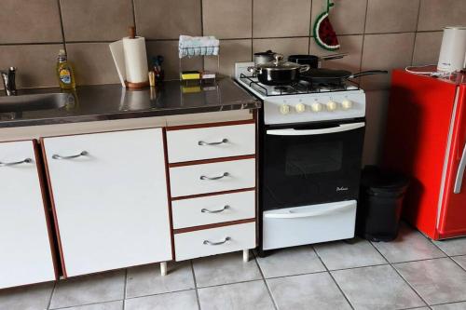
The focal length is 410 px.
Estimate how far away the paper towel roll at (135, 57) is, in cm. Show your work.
Endpoints: (135, 37), (139, 83)
True size ≈ 23.5 cm
Size in the image = √((139 − 135)² + (83 − 37)²) = 46 px
Distance from the camera = focal length × true size / size in the image = 410 × 23.5 / 46 = 209.5 cm
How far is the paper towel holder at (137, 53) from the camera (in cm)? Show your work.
Endpoints: (132, 25), (138, 88)
True size ≈ 31.9 cm
Size in the image = √((138 − 132)² + (88 − 25)²) = 63 px
Distance from the camera = focal length × true size / size in the image = 410 × 31.9 / 63 = 207.6 cm
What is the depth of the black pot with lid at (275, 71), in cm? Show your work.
Endpoints: (248, 70), (310, 68)
True size ≈ 29.3 cm
Size in the image = √((310 − 248)² + (70 − 68)²) = 62 px
Distance from the camera = focal length × true size / size in the image = 410 × 29.3 / 62 = 193.8 cm
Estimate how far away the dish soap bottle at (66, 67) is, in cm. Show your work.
Endpoints: (61, 49), (68, 89)
True size ≈ 20.5 cm
Size in the image = √((68 − 61)² + (89 − 49)²) = 41 px
Distance from the camera = focal length × true size / size in the image = 410 × 20.5 / 41 = 205.0 cm
